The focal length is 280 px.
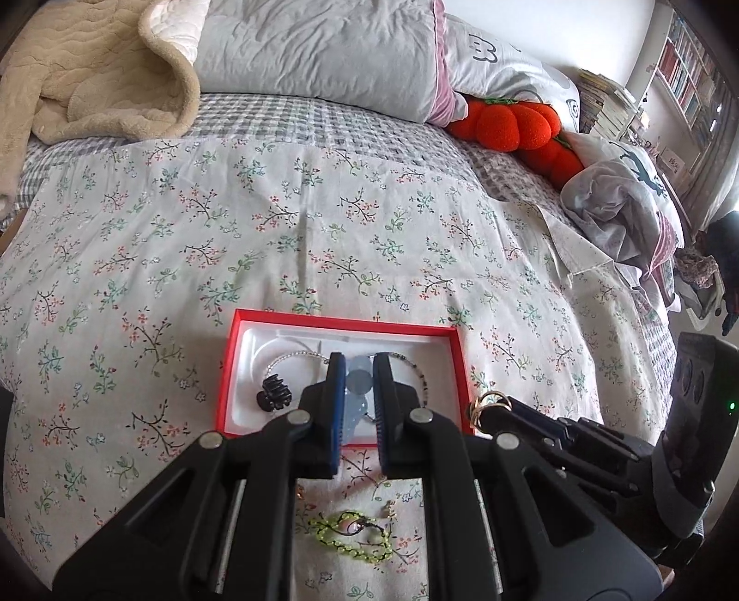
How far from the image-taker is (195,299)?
242 mm

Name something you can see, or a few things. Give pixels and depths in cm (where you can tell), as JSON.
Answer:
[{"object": "green bead bracelet", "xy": [355, 538]}, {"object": "beige fleece garment", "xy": [93, 83]}, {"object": "gold ornament", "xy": [489, 402]}, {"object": "light blue bead bracelet", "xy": [358, 383]}, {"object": "red box", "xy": [457, 370], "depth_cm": 21.3}, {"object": "pale bead bracelet", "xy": [295, 358]}]

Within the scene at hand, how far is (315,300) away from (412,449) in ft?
0.700

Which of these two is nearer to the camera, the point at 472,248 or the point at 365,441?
the point at 365,441

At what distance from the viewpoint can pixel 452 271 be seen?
1.173ft

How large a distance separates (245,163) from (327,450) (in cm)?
37.2

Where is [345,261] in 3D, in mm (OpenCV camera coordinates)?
(-13, -33, 316)

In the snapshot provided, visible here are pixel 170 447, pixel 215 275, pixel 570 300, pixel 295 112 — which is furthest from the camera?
pixel 295 112

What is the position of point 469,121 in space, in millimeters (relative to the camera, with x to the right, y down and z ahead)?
(294, -444, 605)

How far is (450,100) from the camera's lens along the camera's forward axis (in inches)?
21.38

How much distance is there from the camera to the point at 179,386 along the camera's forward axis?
194mm

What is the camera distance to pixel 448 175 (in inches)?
17.27

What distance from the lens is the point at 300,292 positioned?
0.891ft

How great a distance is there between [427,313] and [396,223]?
5.87 inches

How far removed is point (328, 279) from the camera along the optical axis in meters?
0.290

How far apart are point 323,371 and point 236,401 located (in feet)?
0.221

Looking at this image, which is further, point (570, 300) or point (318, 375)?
point (570, 300)

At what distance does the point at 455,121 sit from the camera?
61.4 centimetres
